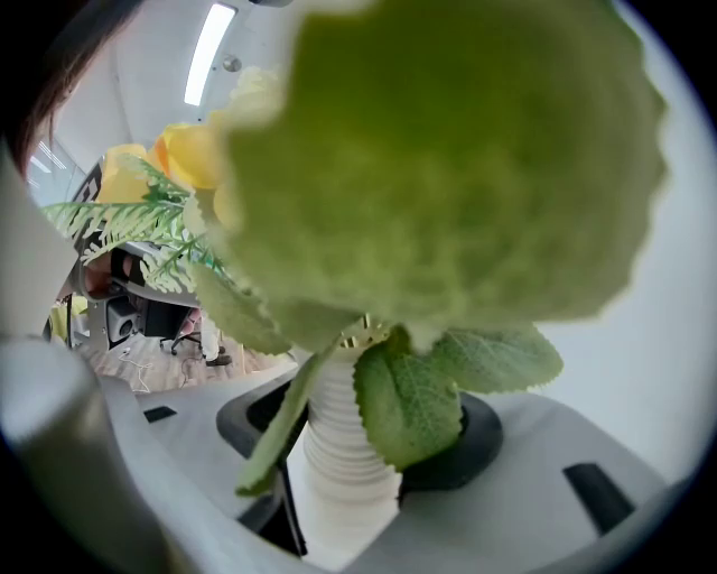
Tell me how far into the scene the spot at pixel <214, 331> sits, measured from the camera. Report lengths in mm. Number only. 1407
